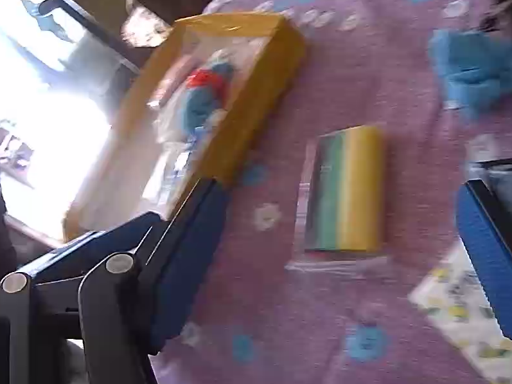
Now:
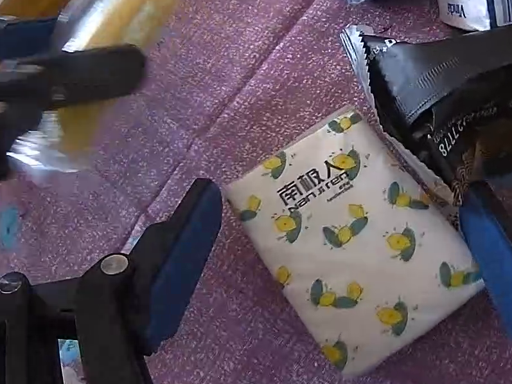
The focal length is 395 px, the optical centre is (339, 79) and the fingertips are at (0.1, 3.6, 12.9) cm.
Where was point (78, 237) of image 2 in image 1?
[304, 344]
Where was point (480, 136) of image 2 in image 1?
out of view
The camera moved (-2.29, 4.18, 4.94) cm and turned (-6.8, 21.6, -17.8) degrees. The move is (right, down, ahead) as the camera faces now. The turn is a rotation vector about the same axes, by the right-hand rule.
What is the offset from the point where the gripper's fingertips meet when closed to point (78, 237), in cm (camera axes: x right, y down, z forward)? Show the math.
Same point in image 1: (304, 344)
Lens distortion: too large to triangulate
Depth ≈ 13.6 cm
Right of the camera ≈ -11.6 cm
Down from the camera ≈ 7.0 cm
From the fingertips = (right, down, depth) - fingertips = (-11.6, 7.0, 13.6) - (0.1, 3.6, 12.9) = (-11.7, 3.4, 0.7) cm
Between the fingers? no
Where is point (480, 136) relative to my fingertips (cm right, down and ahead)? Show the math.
Same point in image 1: out of view, so can't triangulate
Depth ≈ 12.8 cm
Right of the camera ≈ 4.8 cm
Down from the camera ≈ 1.9 cm
From the fingertips = (right, down, depth) - fingertips = (4.8, 1.9, 12.8) - (0.1, 3.6, 12.9) = (4.7, -1.7, -0.1) cm
Between the fingers? maybe
